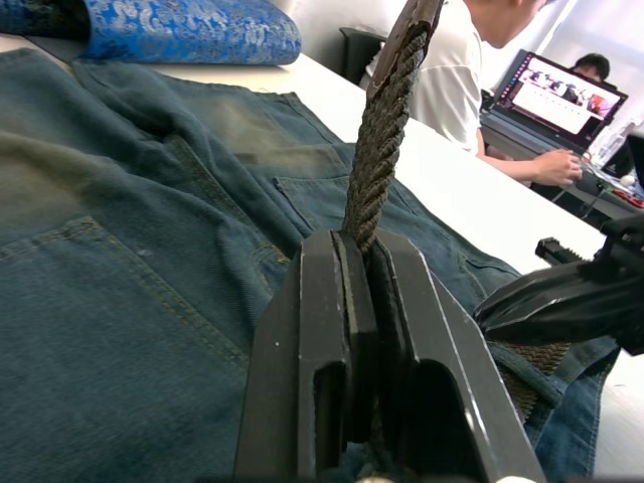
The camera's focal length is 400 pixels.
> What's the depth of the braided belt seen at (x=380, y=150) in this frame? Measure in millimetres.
Around 90 millimetres.
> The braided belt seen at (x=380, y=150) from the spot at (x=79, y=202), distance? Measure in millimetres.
Around 201 millimetres.
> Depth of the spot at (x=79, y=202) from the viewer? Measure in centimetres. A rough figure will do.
Around 22 centimetres.
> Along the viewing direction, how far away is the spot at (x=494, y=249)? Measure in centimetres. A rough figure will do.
Around 43 centimetres.
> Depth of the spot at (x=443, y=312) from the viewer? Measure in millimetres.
Around 65 millimetres.
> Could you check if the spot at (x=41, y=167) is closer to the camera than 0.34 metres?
Yep.
